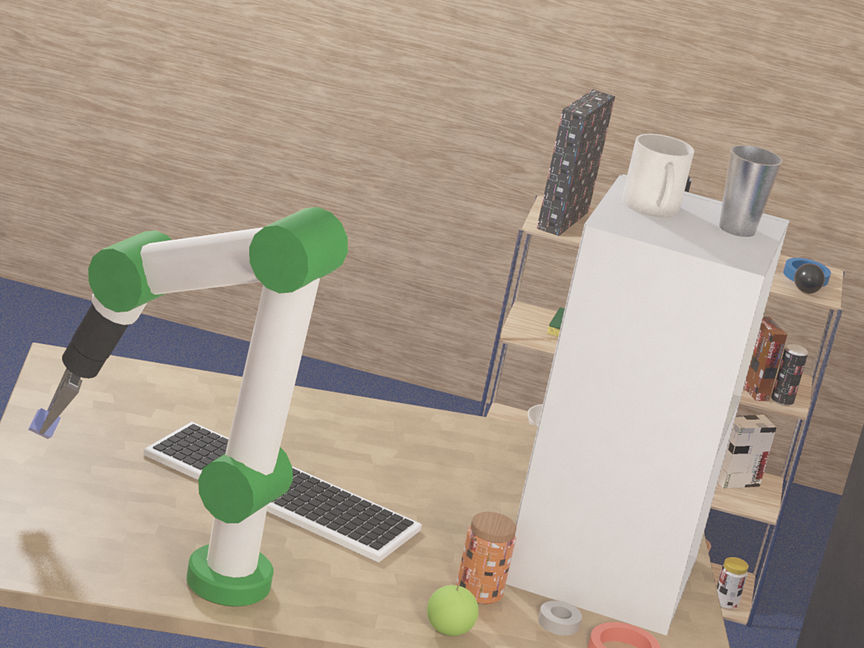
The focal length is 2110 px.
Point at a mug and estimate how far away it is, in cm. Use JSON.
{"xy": [657, 175], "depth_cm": 297.9}
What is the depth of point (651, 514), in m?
3.052
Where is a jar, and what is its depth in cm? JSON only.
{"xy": [487, 556], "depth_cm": 305.9}
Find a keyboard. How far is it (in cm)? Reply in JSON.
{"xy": [302, 498], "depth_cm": 324.9}
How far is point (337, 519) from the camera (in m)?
3.211
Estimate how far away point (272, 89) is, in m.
5.534
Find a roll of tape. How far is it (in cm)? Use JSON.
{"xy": [554, 621], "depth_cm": 305.9}
